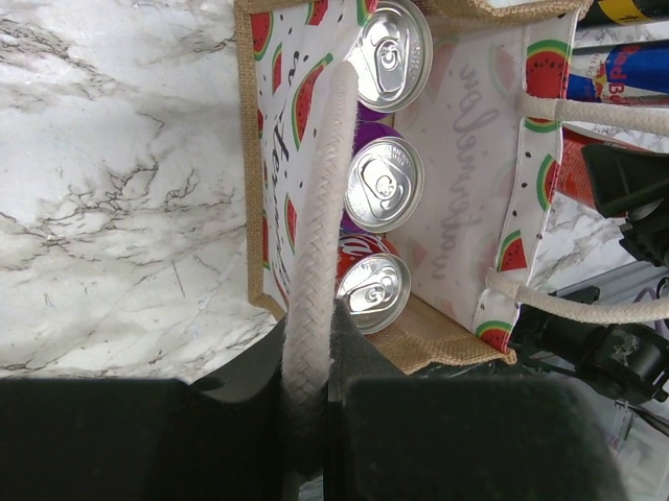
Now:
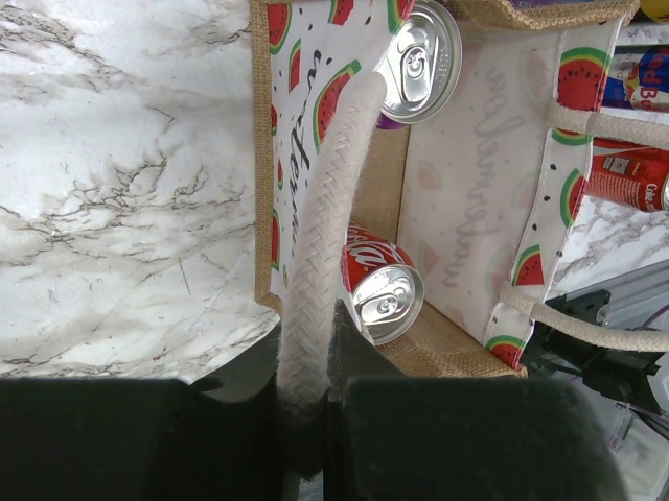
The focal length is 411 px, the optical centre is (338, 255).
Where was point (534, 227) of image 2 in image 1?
[514, 213]
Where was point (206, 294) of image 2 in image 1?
[200, 296]
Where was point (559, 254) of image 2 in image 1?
[539, 237]
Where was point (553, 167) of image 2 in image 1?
[528, 155]
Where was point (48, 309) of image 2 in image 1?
[44, 313]
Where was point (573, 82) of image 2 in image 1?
[539, 73]
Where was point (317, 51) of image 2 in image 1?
[296, 52]
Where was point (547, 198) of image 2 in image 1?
[524, 185]
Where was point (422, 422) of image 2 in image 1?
on the gripper
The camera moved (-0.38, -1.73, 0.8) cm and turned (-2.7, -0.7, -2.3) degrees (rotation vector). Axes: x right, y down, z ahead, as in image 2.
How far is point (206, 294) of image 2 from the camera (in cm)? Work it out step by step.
In image 1: (200, 296)
Lens distortion: small
Corrected for the turn = (200, 296) rotated by (2.7, 0.7, 2.3) degrees = (205, 271)
Parallax in y = 271 − 294 = -23 px
Pixels from centre = 271 − 255 = 16 px
Depth = (focal length × move down − pixels from centre × move ahead) / parallax = (411 × (-1.73) − 16 × 0.8) / (-23) = (-711.03 − 12.8) / (-23) = -723.83 / (-23) = 31.5 cm
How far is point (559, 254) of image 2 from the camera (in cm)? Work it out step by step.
In image 1: (539, 237)
Lens distortion: small
Corrected for the turn = (539, 237) rotated by (2.7, 0.7, 2.3) degrees = (547, 226)
Parallax in y = 226 − 254 = -28 px
Pixels from centre = 226 − 255 = -29 px
Depth = (focal length × move down − pixels from centre × move ahead) / parallax = (411 × (-1.73) − (-29) × 0.8) / (-28) = (-711.03 − (-23.2)) / (-28) = -687.83 / (-28) = 24.6 cm
